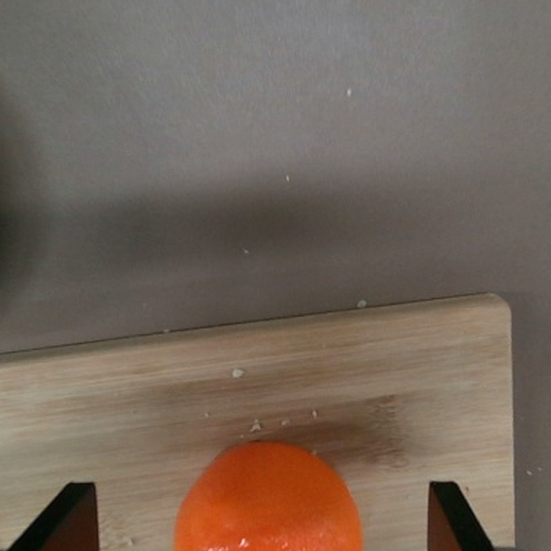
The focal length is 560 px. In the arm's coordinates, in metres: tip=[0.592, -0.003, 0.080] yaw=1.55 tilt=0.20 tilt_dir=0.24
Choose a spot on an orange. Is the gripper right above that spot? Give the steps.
Orange: pixel (266, 531)
Going straight down, the gripper lands at: (265, 387)
Gap right in the picture ~ 0.000 m
Gap up in the picture ~ -0.027 m
Picture right, in the arm's axes = (cos(yaw), sin(yaw)) = (cos(1.55), sin(1.55)) = (0.021, 1.000)
Picture up, in the arm's axes = (-sin(yaw), cos(yaw)) = (-1.000, 0.021)
Move = gap right * picture right + gap up * picture up = 0.000 * (0.021, 1.000) + (-0.027) * (-1.000, 0.021) = (0.027, -0.001) m
Target = tip + move = (0.592, -0.003) + (0.027, -0.001) = (0.619, -0.004) m
Length of the move = sqrt(0.027**2 + (-0.001)**2) = 0.027 m
Lined up (within 0.02 m)? 0.027 >= 0.02, so no
